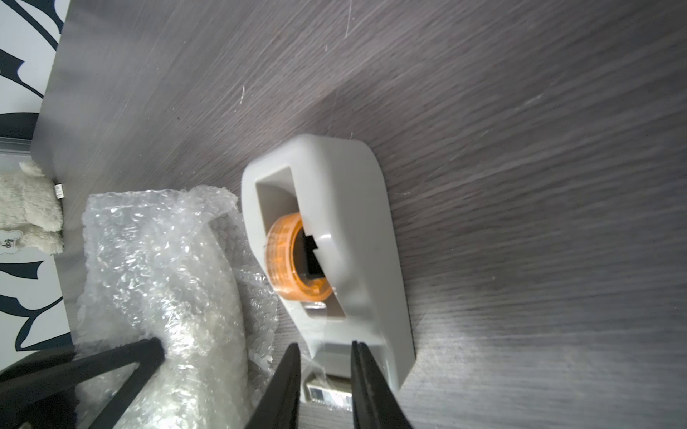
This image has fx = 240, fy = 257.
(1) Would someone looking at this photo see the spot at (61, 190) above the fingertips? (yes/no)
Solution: yes
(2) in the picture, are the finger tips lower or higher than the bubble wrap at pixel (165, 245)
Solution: lower
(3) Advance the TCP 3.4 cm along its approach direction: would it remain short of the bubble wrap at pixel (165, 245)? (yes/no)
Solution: yes
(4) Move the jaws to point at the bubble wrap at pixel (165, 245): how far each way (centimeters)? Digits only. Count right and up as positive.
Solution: [-10.6, +0.5]
